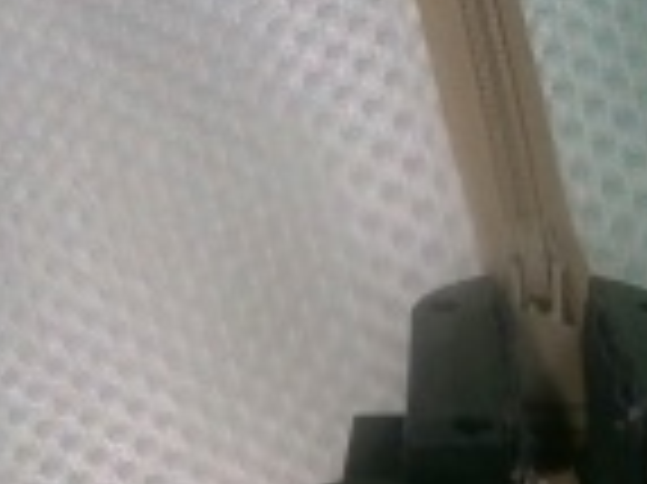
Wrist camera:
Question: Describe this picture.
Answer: A blurry close-up shows pale mesh fabric with a beige zipper strip running down to a dark gripper at the lower right.

Question: Relative to the camera, is point (391, 2) nearer than point (88, 219)?
Answer: yes

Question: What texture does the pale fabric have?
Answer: It has a mesh texture with rows of small, dimple-like holes.

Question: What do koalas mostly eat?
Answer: Eucalyptus leaves

